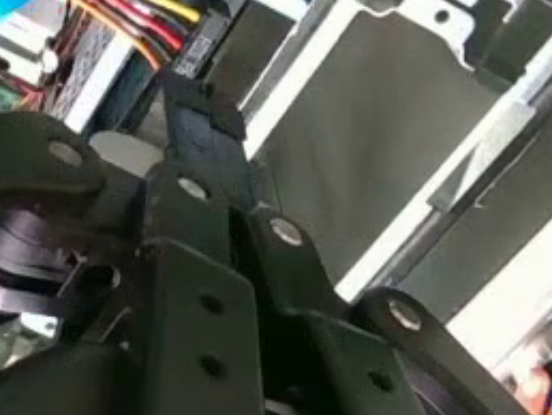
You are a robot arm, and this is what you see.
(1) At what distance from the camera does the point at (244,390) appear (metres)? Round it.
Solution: Estimated at 0.08 m.
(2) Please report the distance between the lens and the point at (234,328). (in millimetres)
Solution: I'd estimate 90 mm.
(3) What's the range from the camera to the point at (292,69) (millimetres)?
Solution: Approximately 199 mm.
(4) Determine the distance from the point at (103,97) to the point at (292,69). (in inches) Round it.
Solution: I get 2 in.
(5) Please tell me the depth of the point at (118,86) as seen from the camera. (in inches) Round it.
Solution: I'd estimate 8 in.
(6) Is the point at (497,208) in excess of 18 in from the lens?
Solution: No
